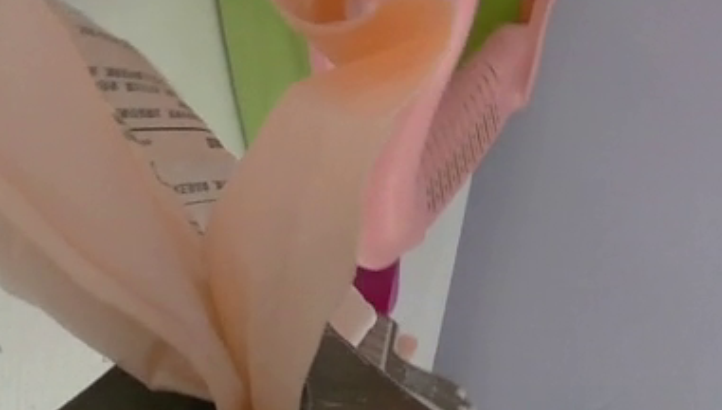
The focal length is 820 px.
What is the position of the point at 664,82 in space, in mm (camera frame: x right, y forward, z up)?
(292, 836, 121)

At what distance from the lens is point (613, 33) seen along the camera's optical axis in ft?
2.79

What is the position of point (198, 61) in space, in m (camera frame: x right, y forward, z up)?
(-0.091, 0.442, 0.079)

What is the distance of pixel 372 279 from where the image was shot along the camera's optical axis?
1.972 ft

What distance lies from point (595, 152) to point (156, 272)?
0.82 metres

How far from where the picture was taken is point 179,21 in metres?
0.42

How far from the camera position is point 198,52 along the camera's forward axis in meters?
0.44

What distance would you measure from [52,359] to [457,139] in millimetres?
296

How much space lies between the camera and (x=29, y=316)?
38.1 centimetres

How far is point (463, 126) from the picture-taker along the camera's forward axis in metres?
0.56

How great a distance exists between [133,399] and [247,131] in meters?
0.41

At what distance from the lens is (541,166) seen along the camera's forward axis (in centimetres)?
90.1

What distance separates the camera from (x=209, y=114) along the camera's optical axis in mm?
464

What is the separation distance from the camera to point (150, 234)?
0.10 m

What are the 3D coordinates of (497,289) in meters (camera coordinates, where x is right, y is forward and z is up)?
(0.148, 0.941, -0.094)
